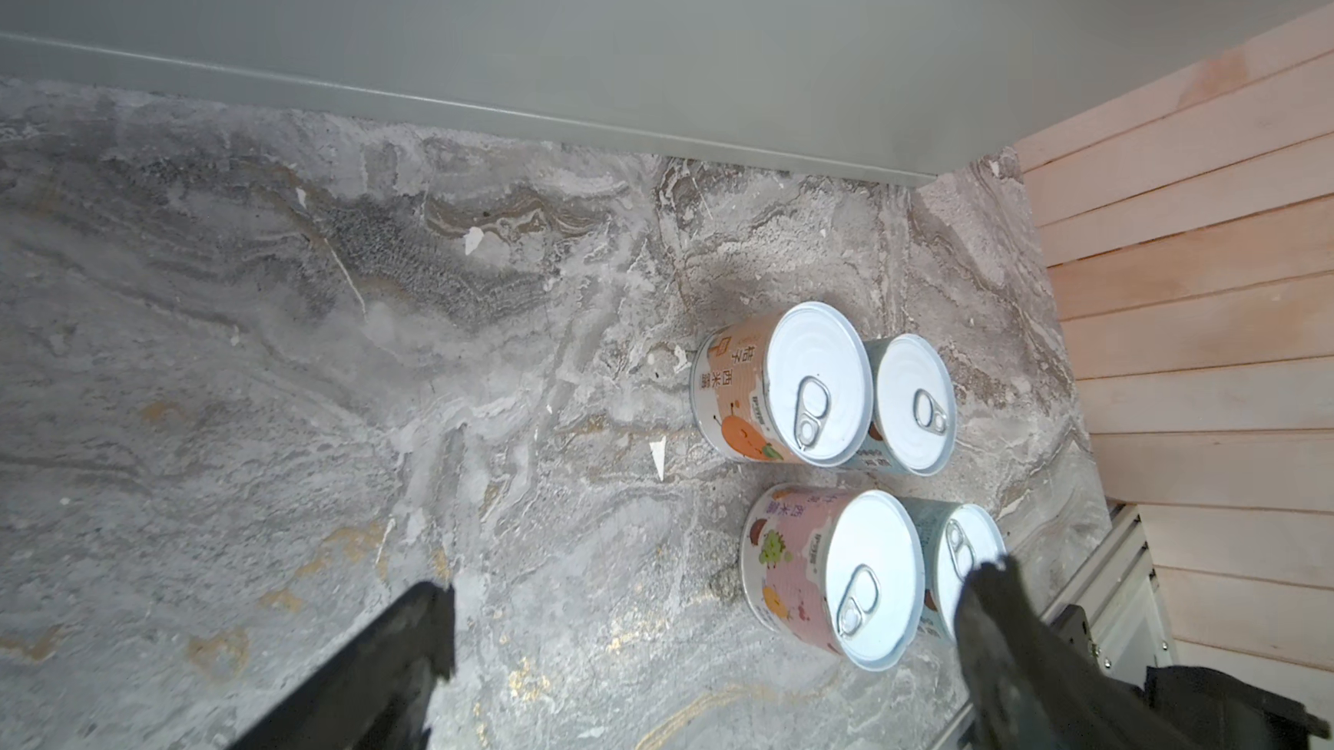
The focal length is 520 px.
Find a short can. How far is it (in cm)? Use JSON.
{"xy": [832, 557], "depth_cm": 23.9}
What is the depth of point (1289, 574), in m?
0.524
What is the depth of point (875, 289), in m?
0.397
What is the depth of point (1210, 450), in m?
0.560
